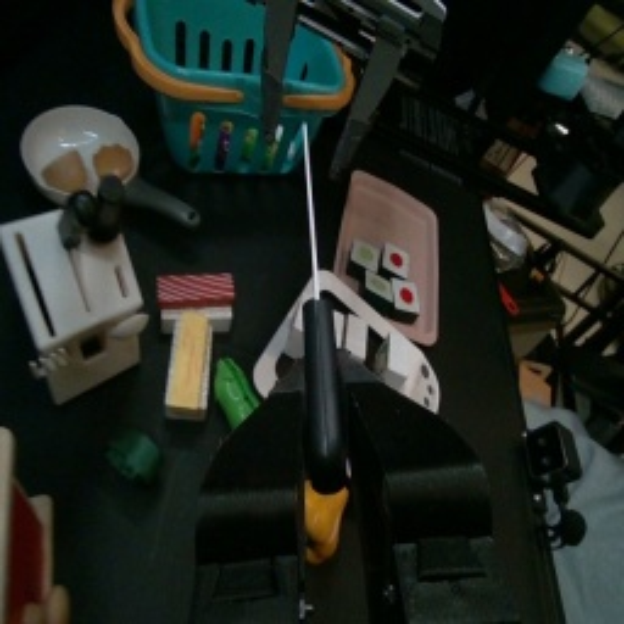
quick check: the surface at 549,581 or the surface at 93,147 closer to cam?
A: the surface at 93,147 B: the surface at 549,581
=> B: the surface at 549,581
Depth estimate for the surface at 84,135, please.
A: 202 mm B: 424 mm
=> B: 424 mm
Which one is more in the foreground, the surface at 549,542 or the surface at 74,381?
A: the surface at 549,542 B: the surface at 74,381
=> B: the surface at 74,381
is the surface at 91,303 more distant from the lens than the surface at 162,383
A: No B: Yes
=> A: No
